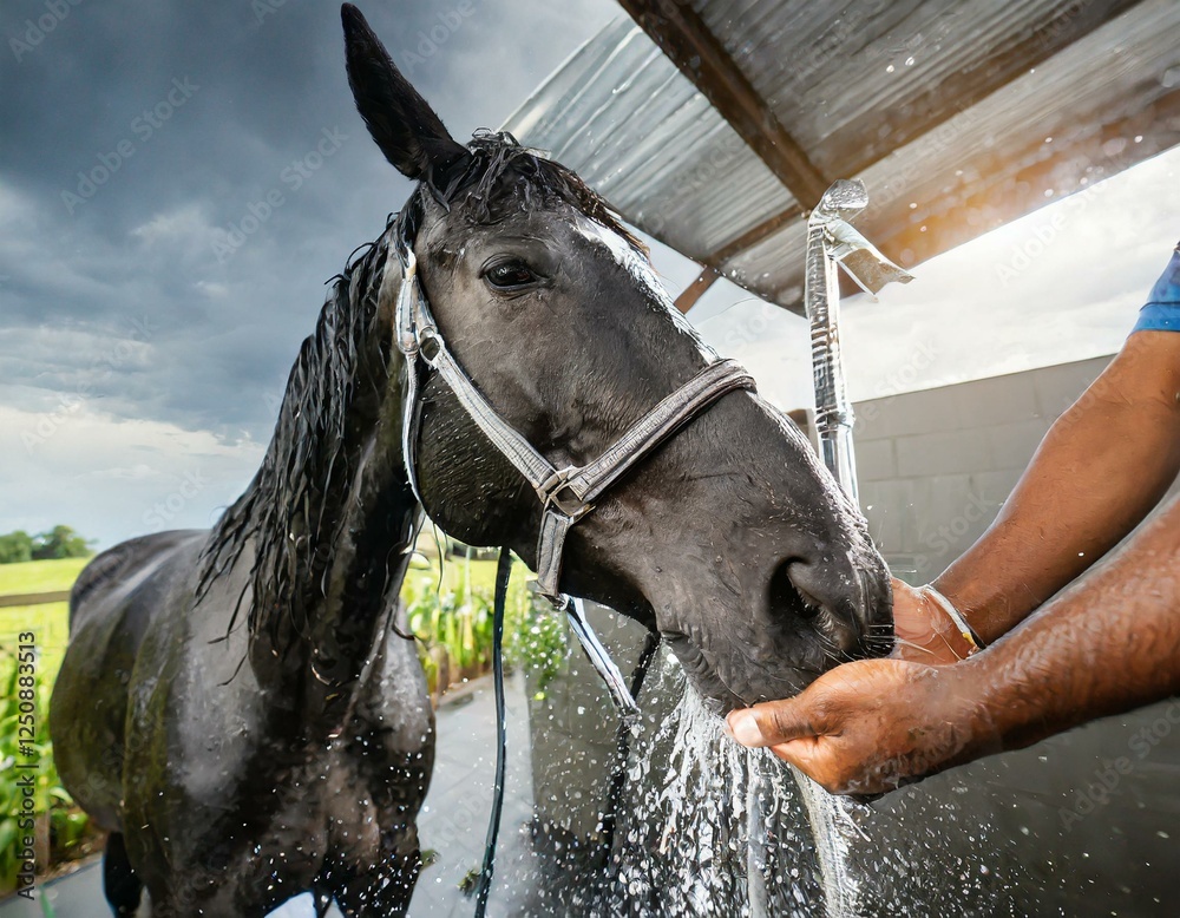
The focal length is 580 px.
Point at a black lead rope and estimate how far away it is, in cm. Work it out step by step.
Position in the image: (500, 733)
Edge pixels: (483, 917), (504, 549)
Apparent size = √((504 − 483)² + (917 − 549)²) = 369 px
True size ≈ 61.9 cm
Distance from the camera = focal length × true size ÷ apparent size = 580 × 61.9 ÷ 369 = 97.3 cm
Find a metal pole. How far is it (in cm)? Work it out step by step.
Position in the image: (827, 316)
Edge pixels: (841, 179), (844, 489)
Apparent size = √((844 − 841)² + (489 − 179)²) = 310 px
True size ≈ 63.0 cm
Distance from the camera = focal length × true size ÷ apparent size = 580 × 63.0 ÷ 310 = 117.9 cm
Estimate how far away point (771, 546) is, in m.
0.547
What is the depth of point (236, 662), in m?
0.935
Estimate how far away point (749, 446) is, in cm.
59.2
